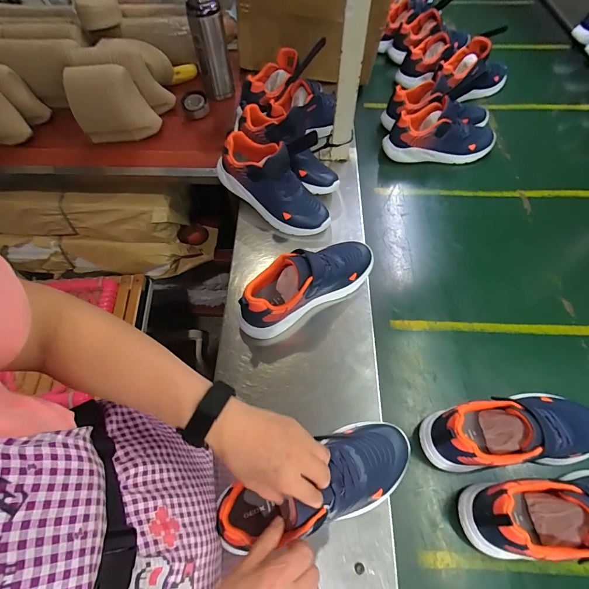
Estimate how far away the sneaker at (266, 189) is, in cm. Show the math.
Edge pixels: (225, 140), (328, 226)
Physical span parallel to the image plane ≈ 26.5 cm
Span in pixels = √((328 - 225)² + (226 - 140)²) = 134 px
Focal length ≈ 340 px
Distance = focal length × physical span / span in pixels = 340 × 26.5 / 134 = 67.2 cm
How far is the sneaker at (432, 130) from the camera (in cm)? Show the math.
Edge pixels: (383, 138), (495, 142)
Physical span parallel to the image plane ≈ 27.3 cm
Span in pixels = √((495 - 383)² + (142 - 138)²) = 112 px
Distance = focal length × physical span / span in pixels = 340 × 27.3 / 112 = 82.9 cm
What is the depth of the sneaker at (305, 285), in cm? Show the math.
Edge pixels: (239, 324), (370, 248)
Physical span parallel to the image plane ≈ 25.6 cm
Span in pixels = √((370 - 239)² + (324 - 248)²) = 151 px
Distance = focal length × physical span / span in pixels = 340 × 25.6 / 151 = 57.6 cm
